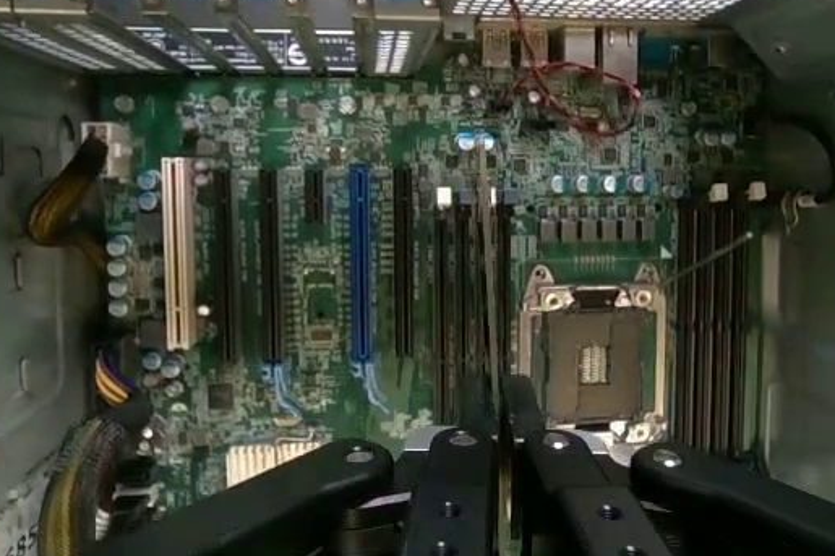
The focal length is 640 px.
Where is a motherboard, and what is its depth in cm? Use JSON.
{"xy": [313, 232], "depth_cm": 30.6}
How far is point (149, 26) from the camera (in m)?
0.210
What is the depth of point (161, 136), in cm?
29.4
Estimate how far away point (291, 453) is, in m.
0.307
